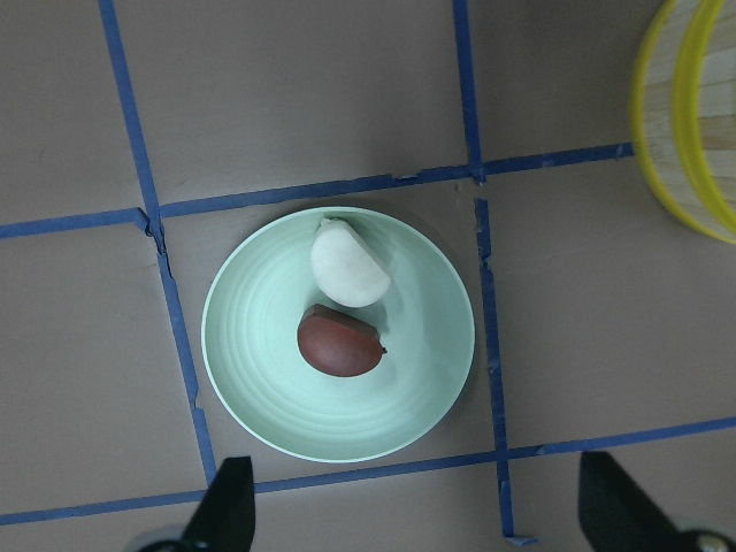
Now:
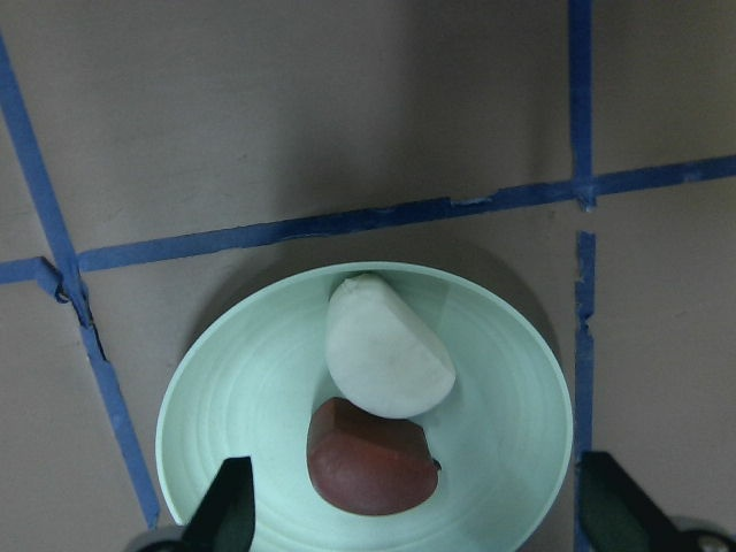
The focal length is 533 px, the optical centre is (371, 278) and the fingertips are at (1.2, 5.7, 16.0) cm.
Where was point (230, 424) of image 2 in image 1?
[249, 324]
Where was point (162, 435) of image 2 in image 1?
[206, 320]
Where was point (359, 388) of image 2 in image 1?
[329, 283]
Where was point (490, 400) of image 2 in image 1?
[422, 312]
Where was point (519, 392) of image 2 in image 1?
[440, 304]
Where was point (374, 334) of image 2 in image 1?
[338, 246]
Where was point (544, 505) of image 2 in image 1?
[460, 383]
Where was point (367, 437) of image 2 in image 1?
[335, 319]
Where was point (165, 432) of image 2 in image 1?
[207, 318]
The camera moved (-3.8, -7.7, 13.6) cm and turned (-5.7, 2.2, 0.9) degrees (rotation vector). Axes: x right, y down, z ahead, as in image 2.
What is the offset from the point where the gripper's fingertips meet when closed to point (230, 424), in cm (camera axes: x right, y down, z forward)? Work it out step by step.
Same point in image 1: (249, 324)
Lens distortion: small
With the camera's turn undone = (249, 324) rotated by (5.7, -2.2, -0.9) degrees = (228, 273)
Parallax in y = 273 − 424 = -151 px
Pixels from centre = 273 − 278 = -5 px
Depth = (focal length × move down − pixels from centre × move ahead) ÷ parallax = (533 × (-7.7) − (-5) × 13.6) ÷ (-151) = (-4104.1 − (-68)) ÷ (-151) = -4036.1 ÷ (-151) = 26.7 cm
Right of the camera = (x − centre x) × depth ÷ focal length = (230 − 371) × 26.7 ÷ 533 = -7.1 cm
Down from the camera = (y − centre y) × depth ÷ focal length = (424 − 278) × 26.7 ÷ 533 = 7.3 cm
From the fingertips = (right, down, depth) − fingertips = (-7.1, 7.3, 26.7) − (1.2, 5.7, 16.0) = (-8.3, 1.6, 10.7) cm
Between the fingers? no
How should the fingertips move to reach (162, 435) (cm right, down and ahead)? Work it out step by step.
Same point in image 1: (206, 320)
Lens distortion: small
With the camera's turn undone = (206, 320) rotated by (5.7, -2.2, -0.9) degrees = (184, 270)
Parallax in y = 270 − 435 = -165 px
Pixels from centre = 270 − 278 = -8 px
Depth = (focal length × move down − pixels from centre × move ahead) ÷ parallax = (533 × (-7.7) − (-8) × 13.6) ÷ (-165) = (-4104.1 − (-108.8)) ÷ (-165) = -3995.3 ÷ (-165) = 24.2 cm
Right of the camera = (x − centre x) × depth ÷ focal length = (162 − 371) × 24.2 ÷ 533 = -9.5 cm
Down from the camera = (y − centre y) × depth ÷ focal length = (435 − 278) × 24.2 ÷ 533 = 7.1 cm
From the fingertips = (right, down, depth) − fingertips = (-9.5, 7.1, 24.2) − (1.2, 5.7, 16.0) = (-10.7, 1.4, 8.2) cm
Between the fingers? no
